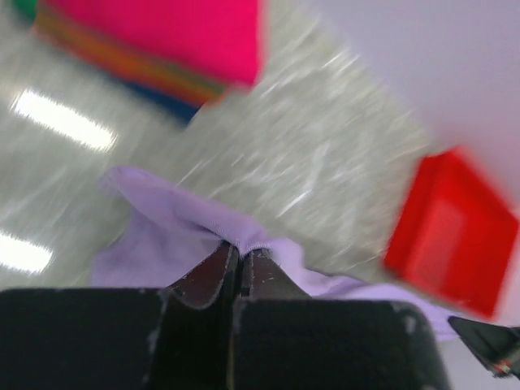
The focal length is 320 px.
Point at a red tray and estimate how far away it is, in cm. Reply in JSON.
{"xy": [452, 243], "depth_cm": 81.2}
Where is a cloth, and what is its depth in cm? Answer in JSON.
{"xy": [214, 36], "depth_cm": 33.5}
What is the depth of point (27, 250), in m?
0.36
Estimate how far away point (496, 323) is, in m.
0.81
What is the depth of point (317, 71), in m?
0.54
